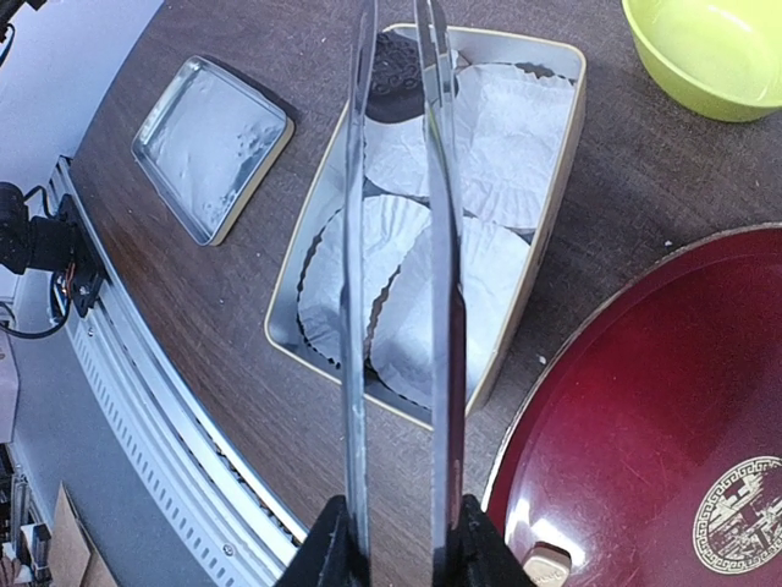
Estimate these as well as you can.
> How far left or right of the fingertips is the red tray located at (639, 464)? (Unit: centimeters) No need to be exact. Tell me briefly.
Estimate: 12 cm to the right.
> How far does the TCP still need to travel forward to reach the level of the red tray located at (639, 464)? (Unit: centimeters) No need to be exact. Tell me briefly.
The red tray located at (639, 464): 6 cm.
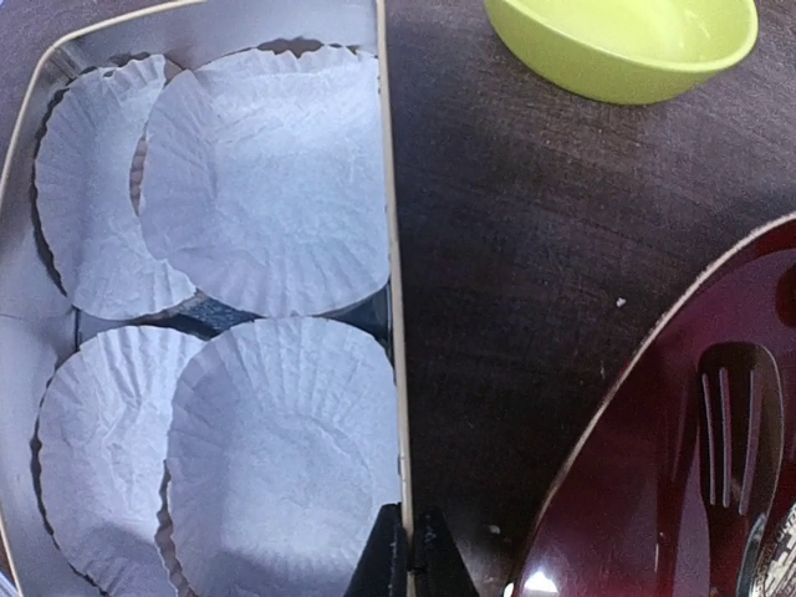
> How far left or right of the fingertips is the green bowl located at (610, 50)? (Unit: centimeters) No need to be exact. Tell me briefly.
Estimate: 6 cm to the right.
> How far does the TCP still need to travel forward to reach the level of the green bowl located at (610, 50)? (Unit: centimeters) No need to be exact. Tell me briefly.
The green bowl located at (610, 50): 5 cm.
